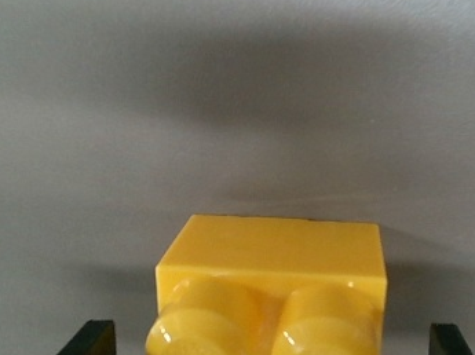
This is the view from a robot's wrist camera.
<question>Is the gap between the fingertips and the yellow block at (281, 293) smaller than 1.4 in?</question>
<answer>yes</answer>
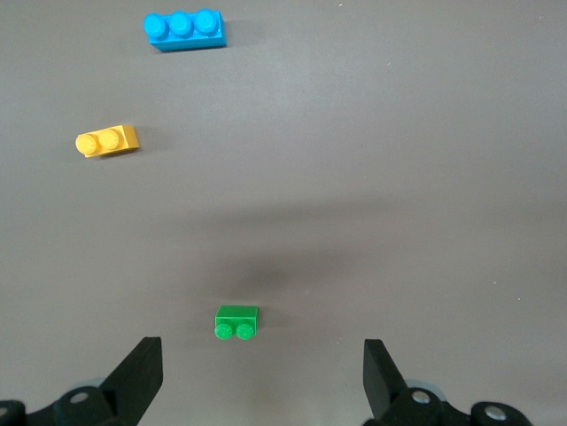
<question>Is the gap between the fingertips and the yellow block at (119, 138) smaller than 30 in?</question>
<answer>yes</answer>
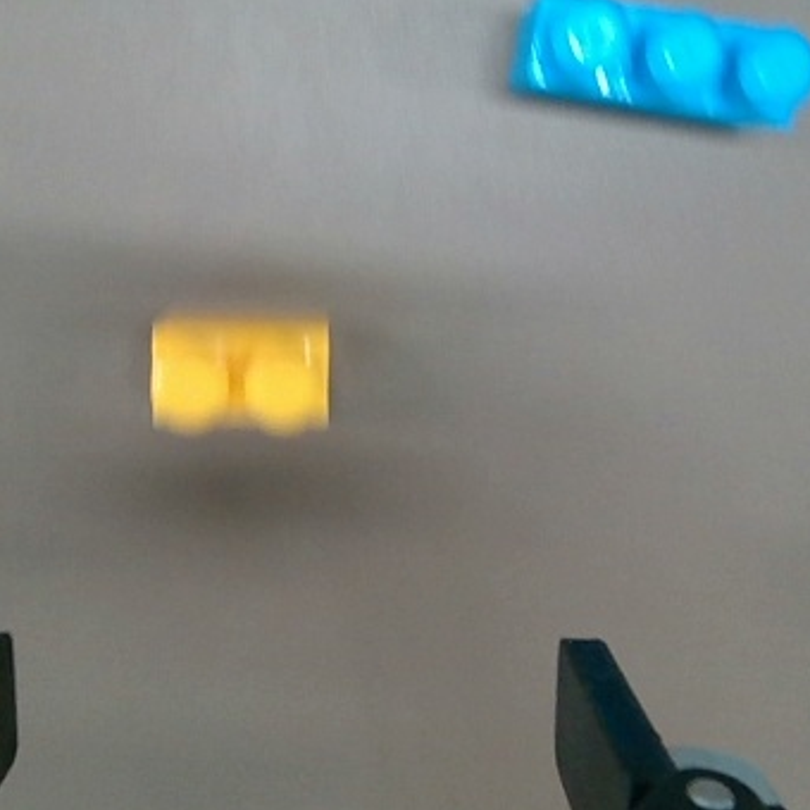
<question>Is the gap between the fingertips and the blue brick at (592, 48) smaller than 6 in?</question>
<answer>no</answer>
